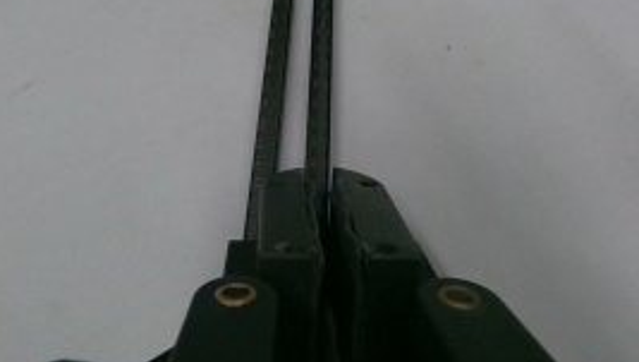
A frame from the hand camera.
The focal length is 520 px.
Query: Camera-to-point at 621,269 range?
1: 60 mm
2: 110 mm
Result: 2
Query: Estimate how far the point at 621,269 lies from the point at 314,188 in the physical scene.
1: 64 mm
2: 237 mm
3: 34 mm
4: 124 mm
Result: 1
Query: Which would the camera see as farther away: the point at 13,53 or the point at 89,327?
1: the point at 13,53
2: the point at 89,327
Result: 1
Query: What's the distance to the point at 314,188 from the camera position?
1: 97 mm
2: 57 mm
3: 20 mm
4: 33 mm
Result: 1
